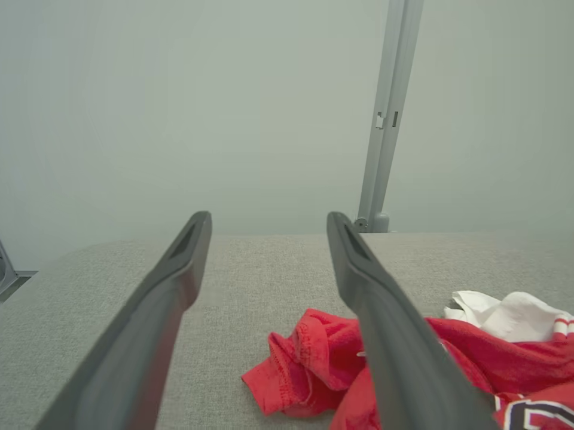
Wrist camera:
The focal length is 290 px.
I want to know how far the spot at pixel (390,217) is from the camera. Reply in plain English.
0.791 meters, roughly.
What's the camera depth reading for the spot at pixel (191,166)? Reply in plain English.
About 0.660 meters.
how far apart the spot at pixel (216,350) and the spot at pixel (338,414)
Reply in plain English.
0.125 meters or so.
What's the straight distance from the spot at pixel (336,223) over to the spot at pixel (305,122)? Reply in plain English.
Just about 0.579 meters.
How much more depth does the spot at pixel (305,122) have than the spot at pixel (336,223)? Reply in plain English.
Around 0.540 meters deeper.
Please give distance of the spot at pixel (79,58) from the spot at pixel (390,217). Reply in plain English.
~0.799 meters
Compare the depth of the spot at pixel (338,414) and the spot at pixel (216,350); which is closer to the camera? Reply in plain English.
That would be the spot at pixel (338,414).
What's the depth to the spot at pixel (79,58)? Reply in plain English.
Somewhere near 0.533 meters.
